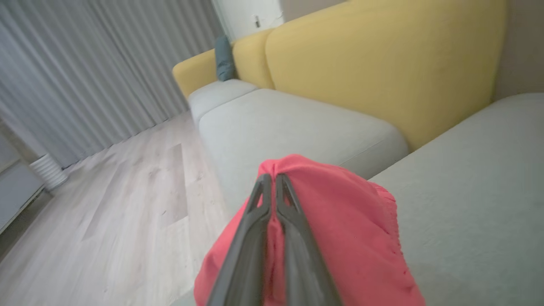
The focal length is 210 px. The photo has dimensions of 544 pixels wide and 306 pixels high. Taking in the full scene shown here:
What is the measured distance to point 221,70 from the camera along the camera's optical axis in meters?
2.170

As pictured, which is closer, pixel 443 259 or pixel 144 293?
pixel 443 259

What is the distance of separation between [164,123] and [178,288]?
291.9 cm

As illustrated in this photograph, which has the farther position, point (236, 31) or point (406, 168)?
point (236, 31)

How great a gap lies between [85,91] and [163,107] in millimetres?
1016

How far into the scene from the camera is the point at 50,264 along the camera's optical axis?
3.878 ft

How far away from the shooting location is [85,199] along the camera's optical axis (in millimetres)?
1805

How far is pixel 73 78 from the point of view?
8.744 ft

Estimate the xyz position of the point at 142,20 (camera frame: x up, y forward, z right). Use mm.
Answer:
(1939, 2739, -1767)

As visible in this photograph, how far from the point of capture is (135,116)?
10.302 feet

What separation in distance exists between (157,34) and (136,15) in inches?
12.66

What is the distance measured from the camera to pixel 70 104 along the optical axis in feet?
9.050

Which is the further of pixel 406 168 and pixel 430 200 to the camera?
pixel 406 168

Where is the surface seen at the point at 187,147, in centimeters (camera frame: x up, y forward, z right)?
(14.1, 200.1, -81.4)

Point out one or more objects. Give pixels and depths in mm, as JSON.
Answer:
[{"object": "pale wood floor", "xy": [106, 204], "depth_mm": 1591}]

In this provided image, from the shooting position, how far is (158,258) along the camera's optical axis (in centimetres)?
96.4

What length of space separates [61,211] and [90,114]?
5.865 feet

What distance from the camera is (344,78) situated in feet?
2.634
